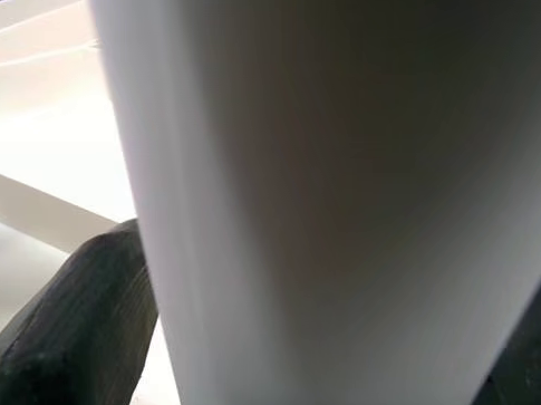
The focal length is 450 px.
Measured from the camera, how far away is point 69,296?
0.06 meters

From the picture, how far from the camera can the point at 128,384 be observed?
2.77 inches

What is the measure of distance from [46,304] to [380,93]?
0.171 feet

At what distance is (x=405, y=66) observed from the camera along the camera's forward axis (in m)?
0.04

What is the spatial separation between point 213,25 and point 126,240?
0.04 metres

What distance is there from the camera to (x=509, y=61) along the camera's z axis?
4.3 cm

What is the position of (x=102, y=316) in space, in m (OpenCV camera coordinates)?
(-0.023, 0.016, 0.063)

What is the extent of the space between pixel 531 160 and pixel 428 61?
0.02 m

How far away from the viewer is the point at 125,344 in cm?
6.8

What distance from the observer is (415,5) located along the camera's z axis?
4.1 cm

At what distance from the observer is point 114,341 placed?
65 millimetres

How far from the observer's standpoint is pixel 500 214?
0.176 ft

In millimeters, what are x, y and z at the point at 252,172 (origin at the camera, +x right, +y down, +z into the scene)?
(-2, -4, 54)

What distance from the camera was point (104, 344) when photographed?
0.207 ft

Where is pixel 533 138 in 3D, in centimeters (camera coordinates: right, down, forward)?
(2.9, -0.7, 4.9)
